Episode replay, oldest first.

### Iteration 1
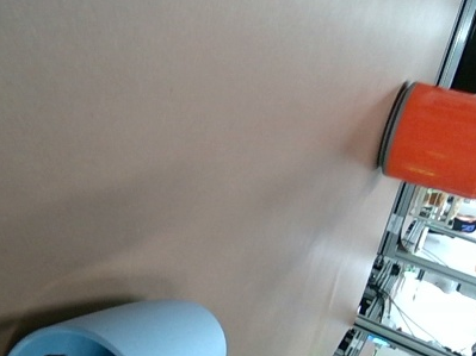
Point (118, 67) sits 193 mm from the camera.
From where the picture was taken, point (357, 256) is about 1036 mm away.
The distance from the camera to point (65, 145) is 179 mm.

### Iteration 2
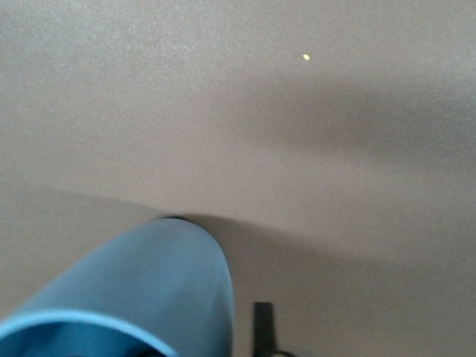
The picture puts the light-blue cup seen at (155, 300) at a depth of 124 mm.
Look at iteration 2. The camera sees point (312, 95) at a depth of 193 mm.
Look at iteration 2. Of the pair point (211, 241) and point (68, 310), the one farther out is point (211, 241).
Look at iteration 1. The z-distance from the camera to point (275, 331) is 570 mm.
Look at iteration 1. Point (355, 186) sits 740 mm from the camera.
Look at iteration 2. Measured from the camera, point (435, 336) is 215 mm away.
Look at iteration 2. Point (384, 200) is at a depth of 201 mm.
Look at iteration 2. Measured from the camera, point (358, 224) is 206 mm away.
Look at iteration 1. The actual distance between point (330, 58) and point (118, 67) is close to 285 mm.
